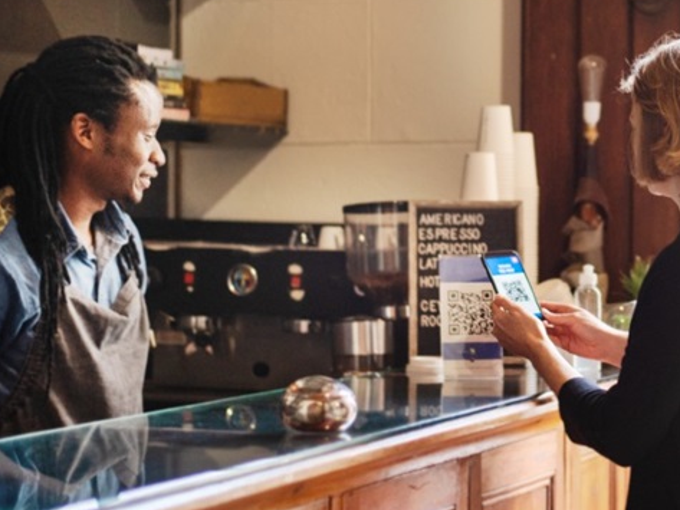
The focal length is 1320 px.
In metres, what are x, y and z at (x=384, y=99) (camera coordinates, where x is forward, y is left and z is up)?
(4.37, -0.15, 0.51)

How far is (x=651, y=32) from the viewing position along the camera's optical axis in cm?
410

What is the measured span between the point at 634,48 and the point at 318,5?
106 centimetres

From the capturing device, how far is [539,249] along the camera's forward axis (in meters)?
4.18

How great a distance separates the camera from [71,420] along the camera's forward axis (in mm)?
2502

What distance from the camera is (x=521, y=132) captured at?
13.1 ft

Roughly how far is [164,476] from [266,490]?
5.7 inches

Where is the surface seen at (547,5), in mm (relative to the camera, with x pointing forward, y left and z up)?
(4162, -656, 792)

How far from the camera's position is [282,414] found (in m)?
2.04

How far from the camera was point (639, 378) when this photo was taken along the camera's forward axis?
1.91m

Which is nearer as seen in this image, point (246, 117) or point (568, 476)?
point (568, 476)

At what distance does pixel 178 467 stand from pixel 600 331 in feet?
3.45

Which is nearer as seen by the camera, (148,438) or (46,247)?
(148,438)

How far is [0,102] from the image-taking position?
105 inches

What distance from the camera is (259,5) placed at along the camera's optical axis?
448 cm

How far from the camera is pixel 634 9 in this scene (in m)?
4.11

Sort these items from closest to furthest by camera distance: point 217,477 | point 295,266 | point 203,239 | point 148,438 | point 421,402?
point 217,477 → point 148,438 → point 421,402 → point 295,266 → point 203,239

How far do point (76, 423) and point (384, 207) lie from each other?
1.18 metres

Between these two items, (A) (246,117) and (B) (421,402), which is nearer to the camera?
(B) (421,402)

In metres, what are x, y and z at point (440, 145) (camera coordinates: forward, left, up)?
(4.30, -0.33, 0.36)

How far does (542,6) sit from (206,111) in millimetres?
1114

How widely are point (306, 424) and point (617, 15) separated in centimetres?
252

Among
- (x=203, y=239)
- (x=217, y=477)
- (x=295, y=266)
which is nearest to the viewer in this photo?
(x=217, y=477)
